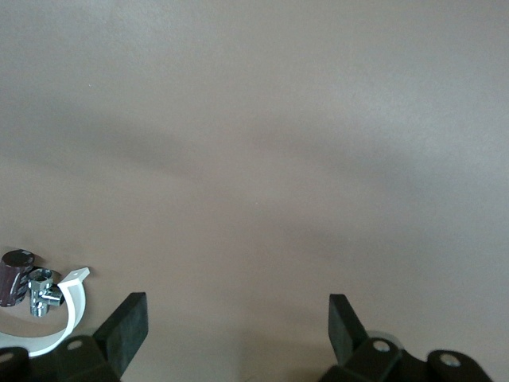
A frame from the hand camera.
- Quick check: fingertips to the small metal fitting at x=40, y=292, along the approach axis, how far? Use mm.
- about 186 millimeters
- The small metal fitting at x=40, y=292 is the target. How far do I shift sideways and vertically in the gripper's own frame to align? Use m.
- 0.243 meters to the left, 0.068 meters down
